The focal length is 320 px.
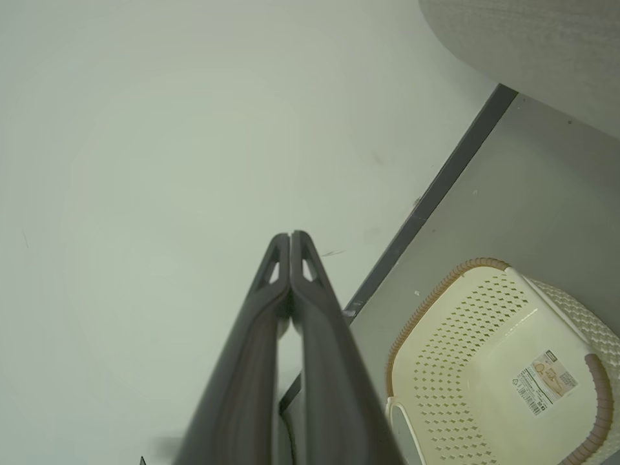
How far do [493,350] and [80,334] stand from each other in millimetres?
760

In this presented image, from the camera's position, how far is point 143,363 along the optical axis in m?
0.68

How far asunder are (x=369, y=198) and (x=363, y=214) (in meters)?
0.04

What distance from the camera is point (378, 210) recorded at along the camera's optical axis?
0.71 m

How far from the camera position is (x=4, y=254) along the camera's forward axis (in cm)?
49.8

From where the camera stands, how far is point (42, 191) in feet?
1.60

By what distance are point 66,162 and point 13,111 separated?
96mm

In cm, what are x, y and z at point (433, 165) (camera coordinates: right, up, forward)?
(25.6, 14.0, 71.1)

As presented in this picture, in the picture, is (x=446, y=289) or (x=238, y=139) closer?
(x=446, y=289)

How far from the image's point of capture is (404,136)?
0.67 meters

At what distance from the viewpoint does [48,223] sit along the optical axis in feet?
1.66

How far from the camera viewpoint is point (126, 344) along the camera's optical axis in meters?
0.65

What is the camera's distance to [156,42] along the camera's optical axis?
47.1cm

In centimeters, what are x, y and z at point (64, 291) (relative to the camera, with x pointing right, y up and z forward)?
(-47.2, -11.2, 55.9)

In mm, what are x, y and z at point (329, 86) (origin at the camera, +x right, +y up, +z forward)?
(31, 253, 581)

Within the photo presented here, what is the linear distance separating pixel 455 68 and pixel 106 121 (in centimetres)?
62.0

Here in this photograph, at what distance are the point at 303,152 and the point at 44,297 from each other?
570mm

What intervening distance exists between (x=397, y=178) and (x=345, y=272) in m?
0.23

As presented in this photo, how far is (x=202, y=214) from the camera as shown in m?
0.59
